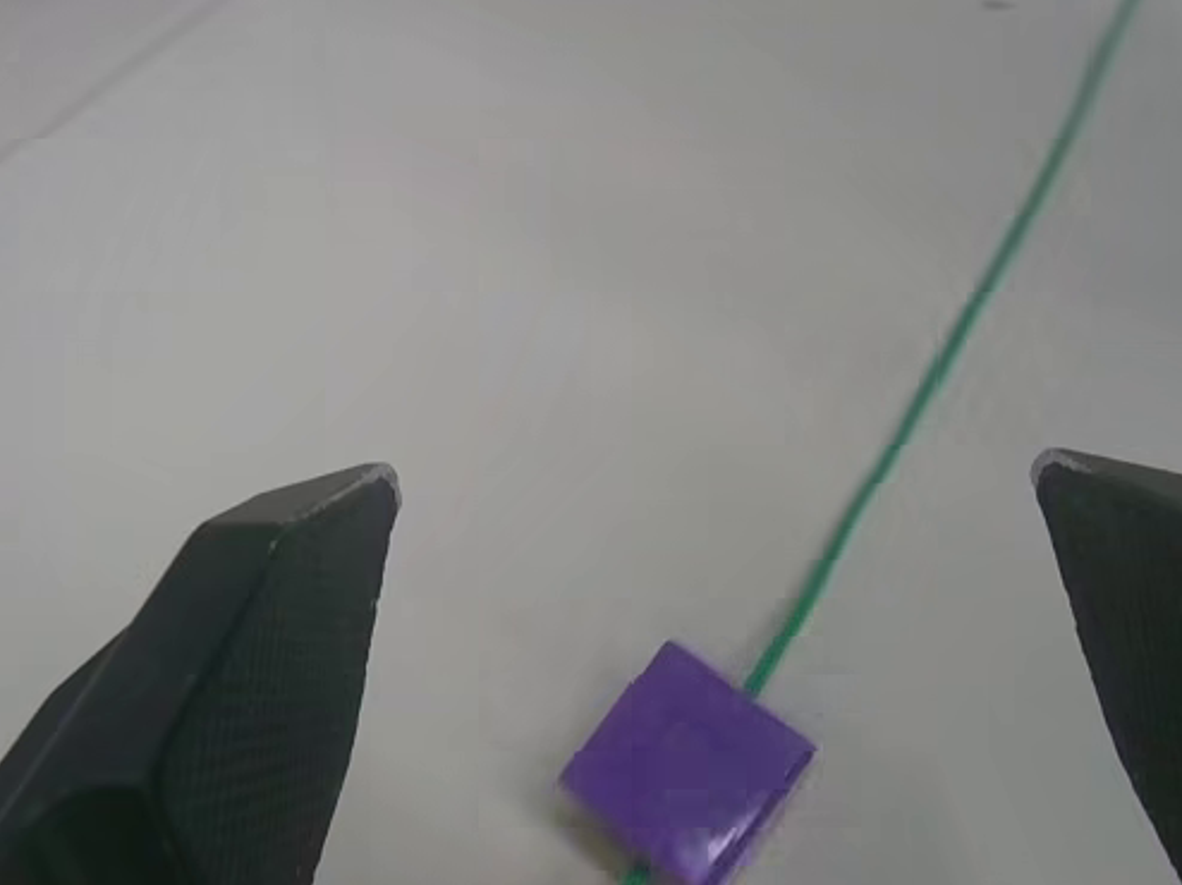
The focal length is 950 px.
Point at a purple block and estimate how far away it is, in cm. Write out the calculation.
Location: (687, 766)
Endpoints: (606, 718), (760, 836)
Apparent size = √((760 - 606)² + (836 - 718)²) = 194 px
Actual size ≈ 2.6 cm
Depth = focal length · actual size / apparent size = 950 · 2.6 / 194 = 12.7 cm
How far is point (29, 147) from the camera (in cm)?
29.4
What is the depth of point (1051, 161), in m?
0.243
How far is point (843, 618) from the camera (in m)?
0.160
